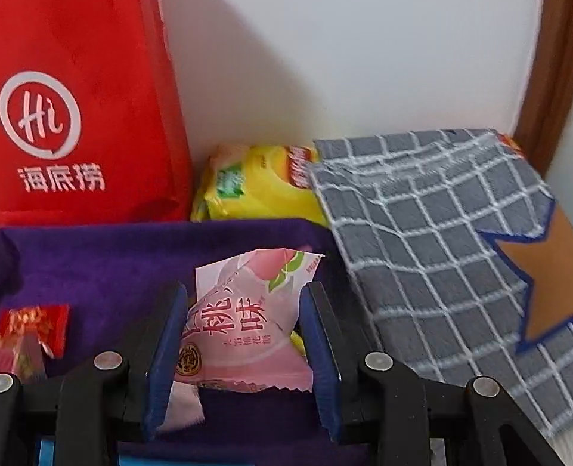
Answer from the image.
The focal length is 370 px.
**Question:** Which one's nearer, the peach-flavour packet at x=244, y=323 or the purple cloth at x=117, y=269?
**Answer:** the peach-flavour packet

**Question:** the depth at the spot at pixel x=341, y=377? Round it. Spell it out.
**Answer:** eight centimetres

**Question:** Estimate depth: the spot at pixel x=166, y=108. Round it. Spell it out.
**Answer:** twenty-seven centimetres

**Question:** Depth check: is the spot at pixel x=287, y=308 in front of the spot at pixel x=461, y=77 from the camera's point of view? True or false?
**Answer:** true

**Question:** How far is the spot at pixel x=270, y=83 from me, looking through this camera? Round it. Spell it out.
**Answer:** thirty-seven centimetres

